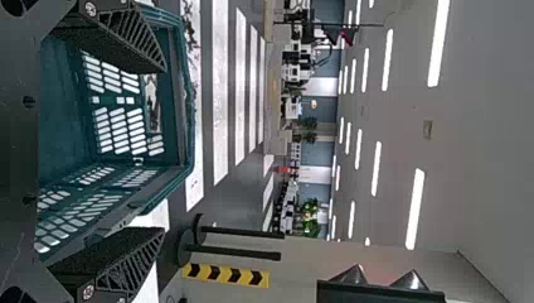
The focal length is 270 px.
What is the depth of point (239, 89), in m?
4.080
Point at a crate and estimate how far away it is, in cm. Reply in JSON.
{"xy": [102, 197], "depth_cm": 29.8}
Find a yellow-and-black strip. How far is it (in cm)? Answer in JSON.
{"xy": [208, 273], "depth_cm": 241.3}
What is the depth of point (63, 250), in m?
0.207
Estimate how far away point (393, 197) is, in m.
4.942
